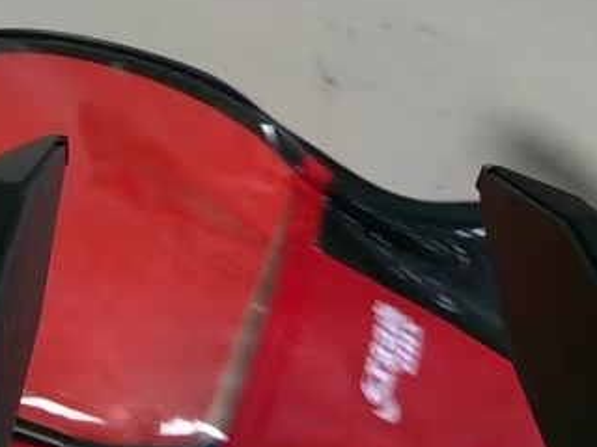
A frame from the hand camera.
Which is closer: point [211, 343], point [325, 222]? It's point [211, 343].
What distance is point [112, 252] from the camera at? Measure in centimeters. 22.5 centimeters or so.
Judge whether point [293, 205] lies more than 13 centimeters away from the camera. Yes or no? Yes.
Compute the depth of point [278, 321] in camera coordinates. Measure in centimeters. Looks like 23.0 centimeters.
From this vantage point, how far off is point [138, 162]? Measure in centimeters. It's roughly 25.2 centimeters from the lens.
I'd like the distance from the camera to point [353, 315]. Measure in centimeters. About 23.7 centimeters from the camera.
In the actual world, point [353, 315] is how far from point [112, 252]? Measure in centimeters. That's roughly 7.7 centimeters.
